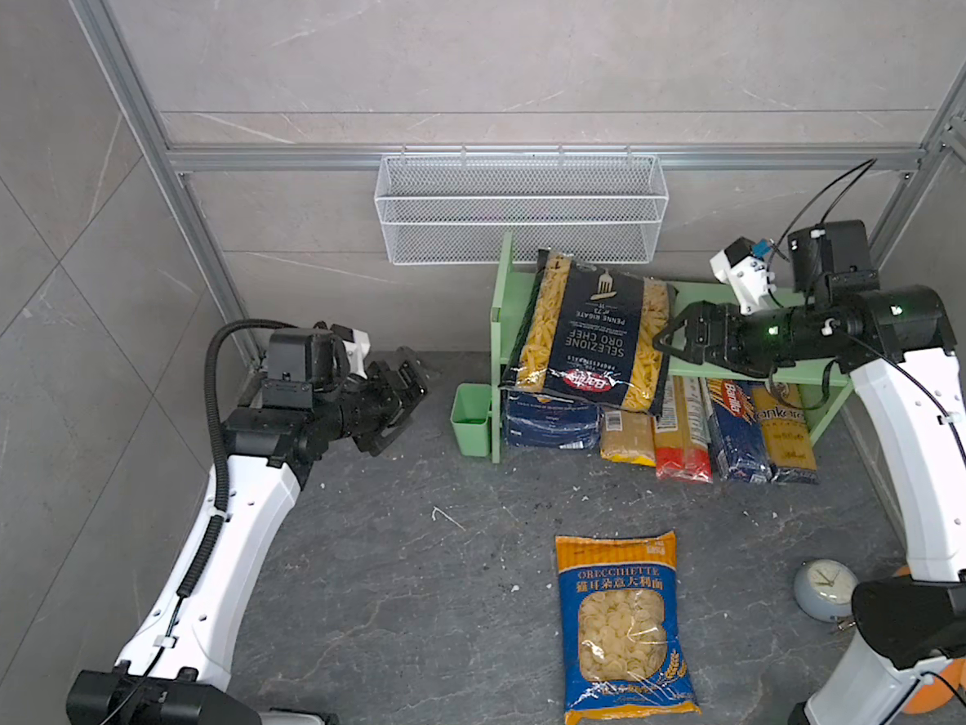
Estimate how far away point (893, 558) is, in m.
0.942
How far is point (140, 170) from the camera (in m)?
0.902
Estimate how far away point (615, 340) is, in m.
0.787
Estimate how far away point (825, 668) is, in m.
0.836
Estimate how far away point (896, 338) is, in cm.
48.2
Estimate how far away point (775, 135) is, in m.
0.920
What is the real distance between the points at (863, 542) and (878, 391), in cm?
58.8
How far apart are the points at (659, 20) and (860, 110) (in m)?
0.350
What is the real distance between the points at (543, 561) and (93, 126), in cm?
89.0
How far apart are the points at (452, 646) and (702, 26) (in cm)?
92.8
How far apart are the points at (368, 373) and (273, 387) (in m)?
0.123
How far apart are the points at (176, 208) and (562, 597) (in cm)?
87.7
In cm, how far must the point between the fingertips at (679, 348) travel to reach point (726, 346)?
11.2
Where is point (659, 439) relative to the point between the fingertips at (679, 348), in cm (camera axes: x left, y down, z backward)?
-1.9, 12.3, -17.8
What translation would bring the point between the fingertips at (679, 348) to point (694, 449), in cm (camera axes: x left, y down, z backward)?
-6.6, 13.7, -15.7
